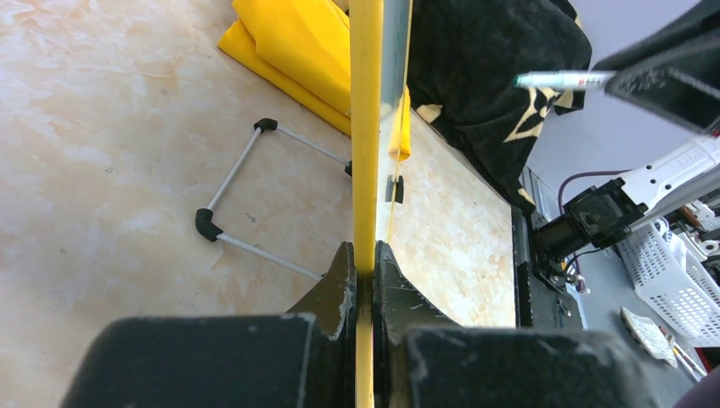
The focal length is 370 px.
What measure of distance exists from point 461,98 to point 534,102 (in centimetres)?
11.8

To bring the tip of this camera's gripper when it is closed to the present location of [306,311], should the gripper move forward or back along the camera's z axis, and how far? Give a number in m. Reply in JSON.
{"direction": "back", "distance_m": 0.069}

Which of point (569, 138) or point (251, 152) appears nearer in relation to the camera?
point (251, 152)

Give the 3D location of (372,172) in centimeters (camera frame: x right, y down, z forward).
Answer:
(0.2, -0.8, 9.2)

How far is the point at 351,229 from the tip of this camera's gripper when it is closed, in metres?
0.210

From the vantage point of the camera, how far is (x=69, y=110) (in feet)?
0.815

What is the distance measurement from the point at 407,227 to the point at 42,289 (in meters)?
0.317

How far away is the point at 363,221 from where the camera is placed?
10.0 centimetres

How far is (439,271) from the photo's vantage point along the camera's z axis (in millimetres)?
409

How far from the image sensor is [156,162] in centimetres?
26.7

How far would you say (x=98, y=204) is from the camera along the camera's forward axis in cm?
22.5

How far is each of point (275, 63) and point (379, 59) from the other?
35.7 cm

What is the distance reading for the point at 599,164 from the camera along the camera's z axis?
836 mm

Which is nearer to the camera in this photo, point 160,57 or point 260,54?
point 160,57

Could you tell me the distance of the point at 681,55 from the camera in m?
0.215

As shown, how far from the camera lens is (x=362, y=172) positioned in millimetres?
92

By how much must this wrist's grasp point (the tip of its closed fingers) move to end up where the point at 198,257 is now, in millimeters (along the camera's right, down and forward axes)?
(-113, 16, 97)

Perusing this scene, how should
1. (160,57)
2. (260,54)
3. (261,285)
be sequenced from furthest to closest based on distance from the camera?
(260,54), (160,57), (261,285)

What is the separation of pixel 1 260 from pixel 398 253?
0.970 feet

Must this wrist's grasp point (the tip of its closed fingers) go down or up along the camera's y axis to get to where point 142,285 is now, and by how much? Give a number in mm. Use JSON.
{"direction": "down", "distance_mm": 28}

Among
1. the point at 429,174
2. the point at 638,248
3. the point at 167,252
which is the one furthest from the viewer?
the point at 638,248

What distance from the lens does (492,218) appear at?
1.929 ft

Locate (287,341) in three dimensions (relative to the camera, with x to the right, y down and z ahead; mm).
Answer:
(-7, 12, 32)

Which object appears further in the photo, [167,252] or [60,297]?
[167,252]

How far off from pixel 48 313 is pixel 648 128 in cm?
97.9

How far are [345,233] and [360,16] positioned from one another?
285 millimetres

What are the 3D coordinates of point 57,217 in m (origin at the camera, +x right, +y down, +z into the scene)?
(-0.176, 0.008, 0.207)
